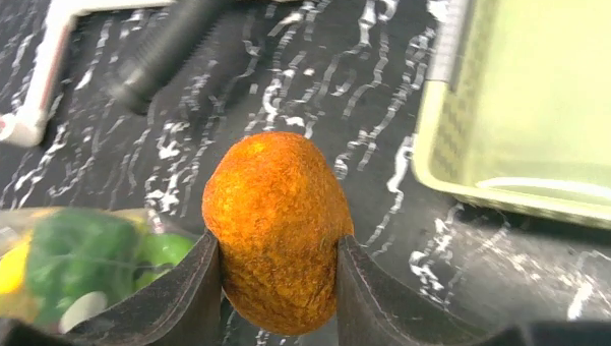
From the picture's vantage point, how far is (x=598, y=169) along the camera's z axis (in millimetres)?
291

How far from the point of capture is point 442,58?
26.9 centimetres

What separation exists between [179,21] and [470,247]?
0.312 m

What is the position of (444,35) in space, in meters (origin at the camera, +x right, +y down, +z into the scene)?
(0.084, -0.083, 0.272)

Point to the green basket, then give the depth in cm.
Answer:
(587,68), 30.9 cm

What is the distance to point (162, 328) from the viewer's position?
0.071 m

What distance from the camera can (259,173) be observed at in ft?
0.429

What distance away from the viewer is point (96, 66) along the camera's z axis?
553 mm

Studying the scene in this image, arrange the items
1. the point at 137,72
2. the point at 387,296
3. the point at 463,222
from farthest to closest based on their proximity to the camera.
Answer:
the point at 137,72 > the point at 463,222 > the point at 387,296

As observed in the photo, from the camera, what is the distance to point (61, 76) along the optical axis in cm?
57.9

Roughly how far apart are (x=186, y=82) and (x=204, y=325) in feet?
1.360

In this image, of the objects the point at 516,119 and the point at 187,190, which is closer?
the point at 516,119

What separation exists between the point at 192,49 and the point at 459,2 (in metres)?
0.245

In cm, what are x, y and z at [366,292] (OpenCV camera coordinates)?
(1.3, 2.5, 9.2)

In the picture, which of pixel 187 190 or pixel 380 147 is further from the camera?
pixel 187 190

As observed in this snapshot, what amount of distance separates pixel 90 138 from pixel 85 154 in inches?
0.77

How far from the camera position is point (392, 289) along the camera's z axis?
9.5cm

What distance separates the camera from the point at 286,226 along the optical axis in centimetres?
12.7
